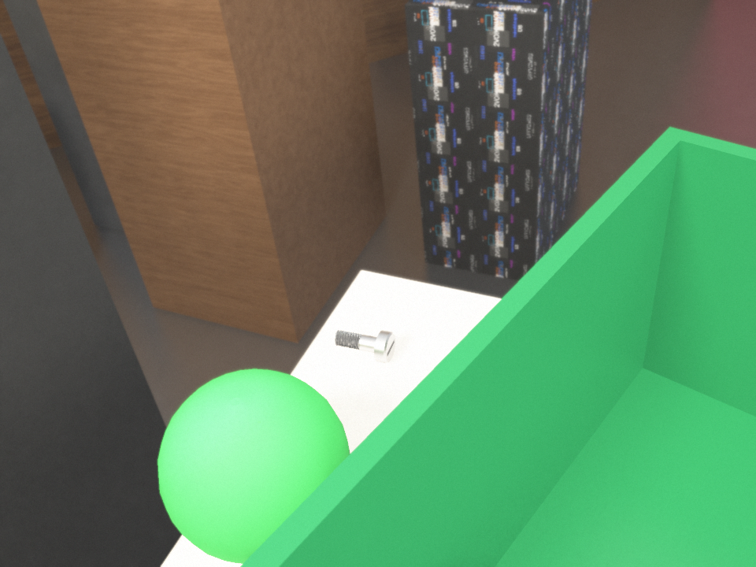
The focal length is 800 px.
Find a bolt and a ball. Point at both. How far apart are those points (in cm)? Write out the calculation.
Bolt: pixel (368, 343), depth ≈ 37.8 cm
Ball: pixel (246, 458), depth ≈ 26.6 cm
Difference in the image plane ≈ 4.9 cm
Depth difference = 37.8 - 26.6 = 11.2 cm
Total distance = √(difference in the image plane² + depth difference²) = √(4.9² + 11.2²) = 12.2 cm
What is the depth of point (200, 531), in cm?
27.2
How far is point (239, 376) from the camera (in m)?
0.291
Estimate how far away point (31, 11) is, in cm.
174.3
